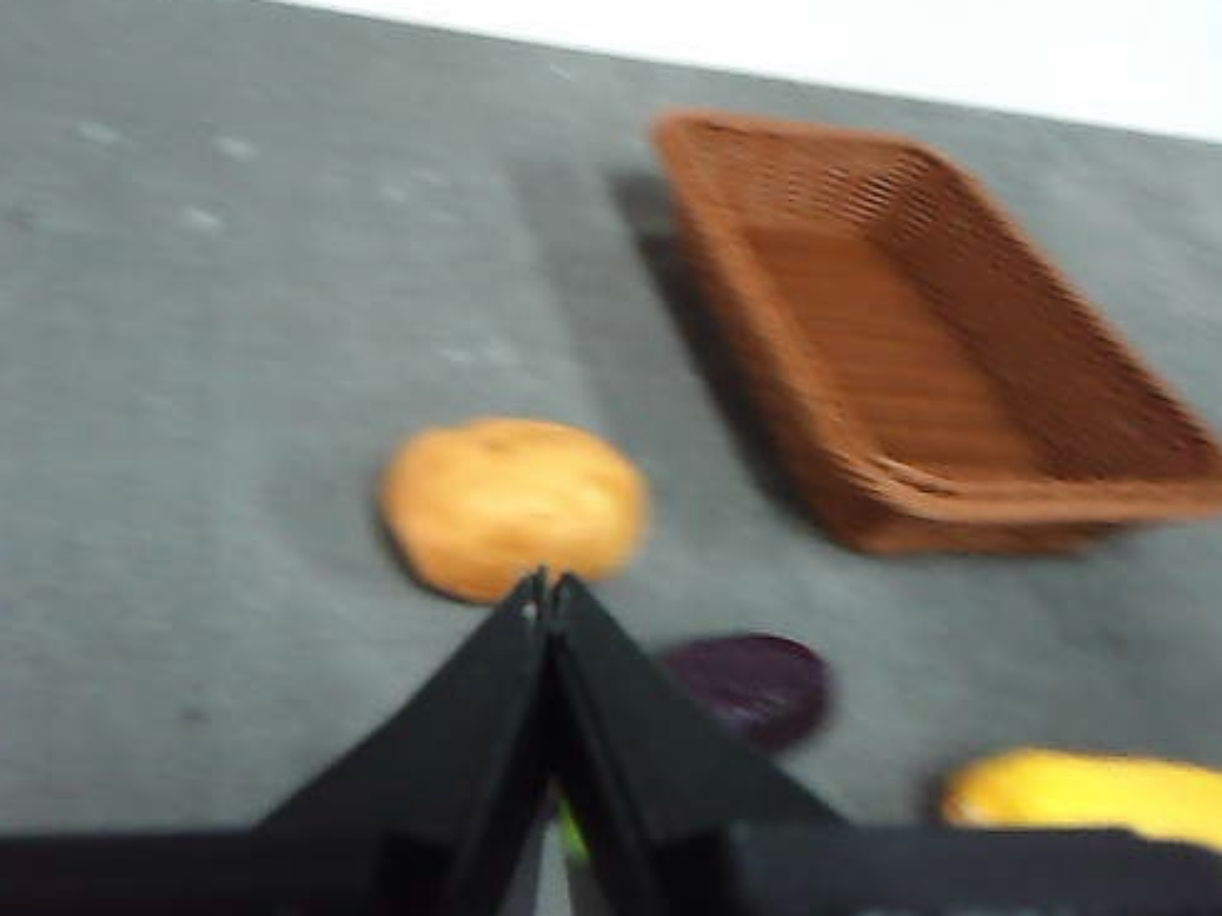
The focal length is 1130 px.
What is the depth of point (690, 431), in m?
0.494
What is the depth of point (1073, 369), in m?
0.539
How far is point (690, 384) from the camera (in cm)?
52.1
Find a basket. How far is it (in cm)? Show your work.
Position in the image: (954, 404)
Edge pixels: (677, 115), (1078, 544)
Span in the image = sqrt((1078 - 677)^2 + (544 - 115)^2) = 587 px
True span ≈ 28.5 cm
Depth = focal length * true span / span in the image = 1130 * 28.5 / 587 = 54.9 cm
